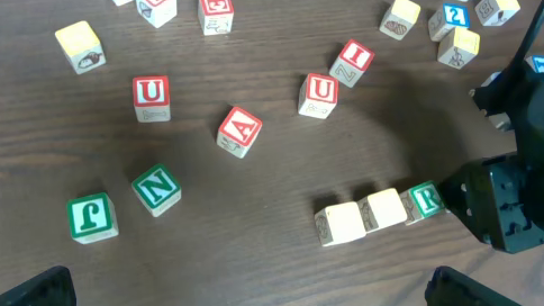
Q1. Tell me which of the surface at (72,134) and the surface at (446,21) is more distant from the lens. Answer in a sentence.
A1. The farther one is the surface at (446,21).

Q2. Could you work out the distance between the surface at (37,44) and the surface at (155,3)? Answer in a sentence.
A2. It comes to 0.120 metres.

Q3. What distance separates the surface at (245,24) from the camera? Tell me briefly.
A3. Looks like 0.399 metres.

